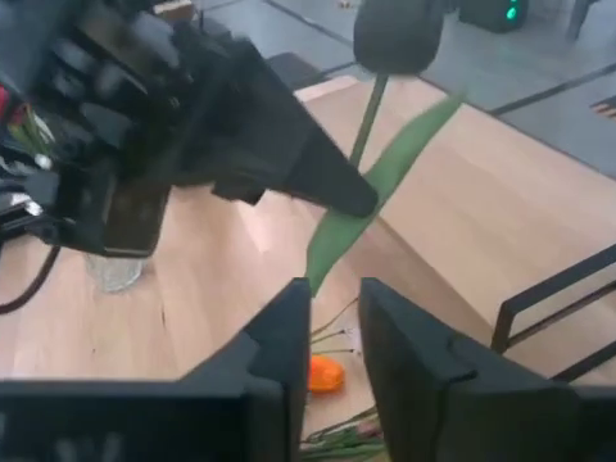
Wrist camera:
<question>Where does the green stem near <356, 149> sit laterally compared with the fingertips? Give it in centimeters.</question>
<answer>1.9 cm to the right</answer>
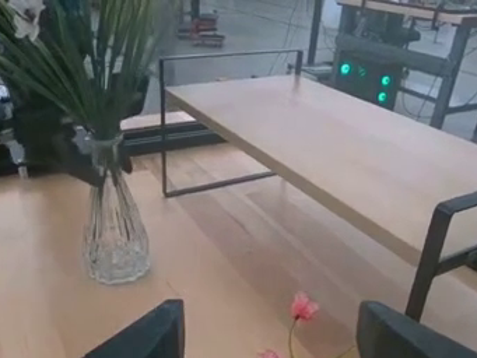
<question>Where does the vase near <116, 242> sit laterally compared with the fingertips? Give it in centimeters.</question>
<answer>12.6 cm to the left</answer>
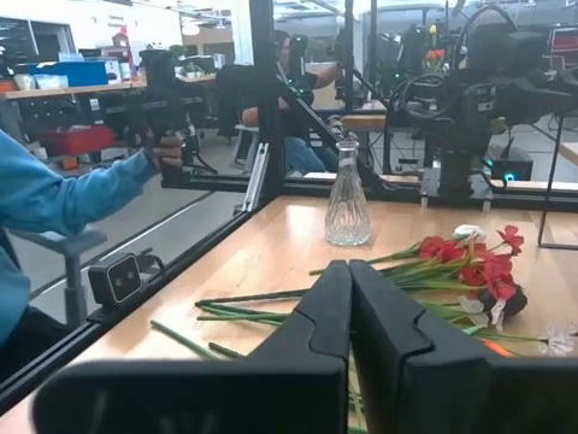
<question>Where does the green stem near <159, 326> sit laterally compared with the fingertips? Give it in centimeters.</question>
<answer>17.1 cm to the left</answer>
